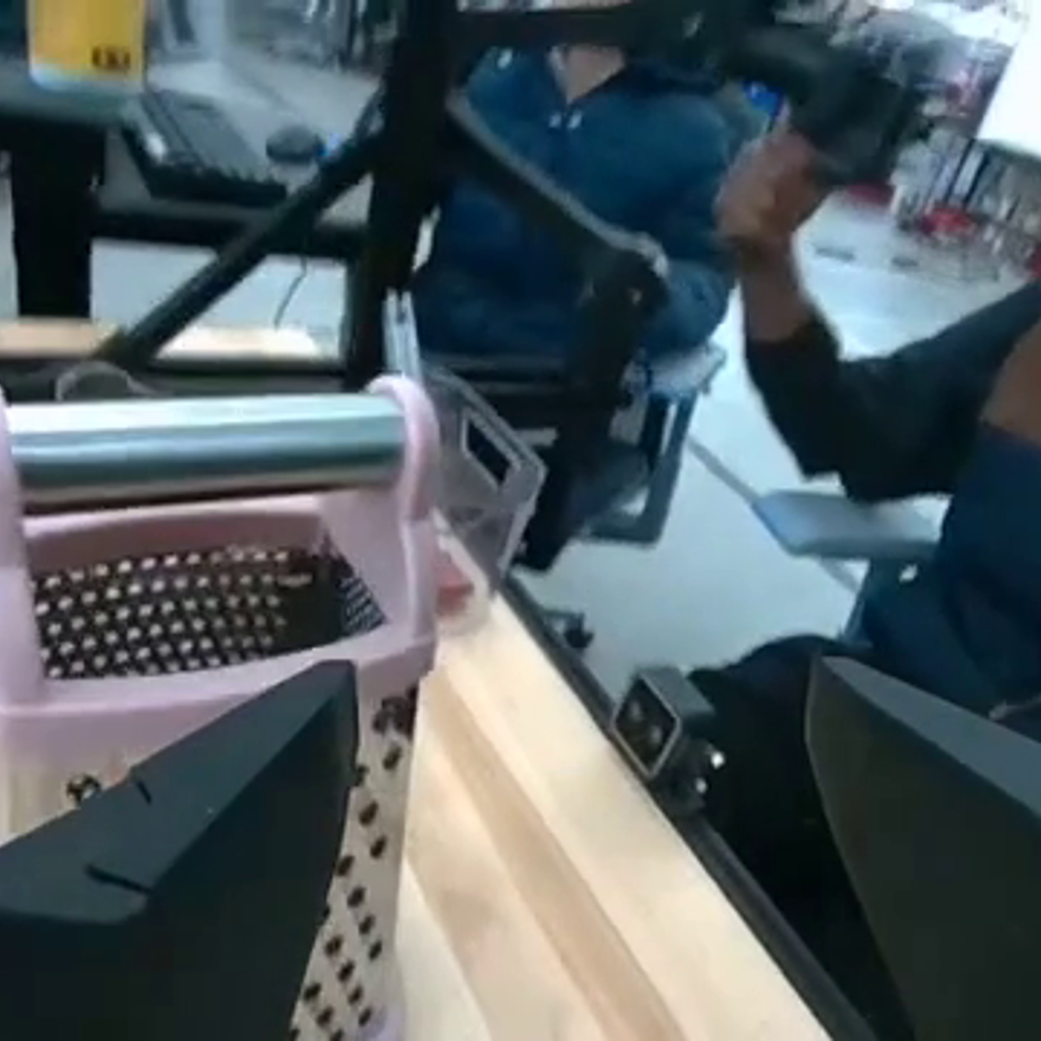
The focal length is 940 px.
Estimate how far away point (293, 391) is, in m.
0.782
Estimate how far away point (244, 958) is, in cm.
7.2
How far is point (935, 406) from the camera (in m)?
0.834
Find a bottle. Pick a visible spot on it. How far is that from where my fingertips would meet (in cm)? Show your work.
Where the fingertips would meet: pixel (593, 693), depth: about 11.0 cm
Bottle: pixel (102, 56), depth: about 93.6 cm
Ahead = object depth - fingertip depth = 93.6 - 11.0 = 82.6 cm
Right of the fingertips: about -41.6 cm
Down from the fingertips: about -49.5 cm
Distance = sqrt(ahead^2 + right^2 + down^2) = sqrt(82.6^2 + (-41.6)^2 + (-49.5)^2) = 104.9 cm
